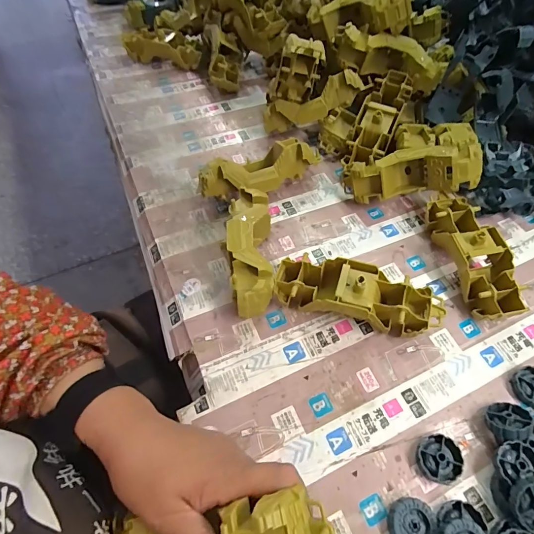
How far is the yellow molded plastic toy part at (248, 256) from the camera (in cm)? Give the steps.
Edge pixels: (244, 188), (253, 317)
Actual span ~ 15.0 cm
Span in the image = sqrt((253 - 244)**2 + (317 - 188)**2) = 129 px
Focal length ~ 370 px
Distance = focal length * actual span / span in the image = 370 * 15.0 / 129 = 43.0 cm
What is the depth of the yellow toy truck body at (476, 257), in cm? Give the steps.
Edge pixels: (441, 194), (508, 316)
Actual span ~ 16.6 cm
Span in the image = sqrt((508 - 441)**2 + (316 - 194)**2) = 139 px
Distance = focal length * actual span / span in the image = 370 * 16.6 / 139 = 44.2 cm
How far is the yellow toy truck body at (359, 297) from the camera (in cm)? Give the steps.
Edge pixels: (277, 269), (444, 315)
Actual span ~ 19.0 cm
Span in the image = sqrt((444 - 277)**2 + (315 - 269)**2) = 173 px
Distance = focal length * actual span / span in the image = 370 * 19.0 / 173 = 40.6 cm
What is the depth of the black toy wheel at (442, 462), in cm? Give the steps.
Edge pixels: (439, 433), (439, 484)
Actual span ~ 4.6 cm
Span in the image = 484 - 433 = 51 px
Distance = focal length * actual span / span in the image = 370 * 4.6 / 51 = 33.4 cm
